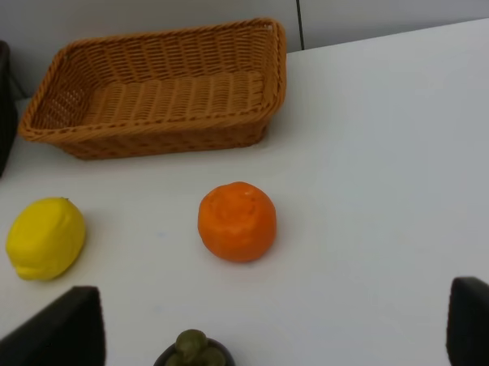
| end-effector offset to the mangosteen | 47 millimeters left; 164 millimeters down; 166 millimeters forward |
| the light basket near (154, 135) distance along gripper axis | 394 millimeters |
| the light basket lateral side vs the fingertips | Left |
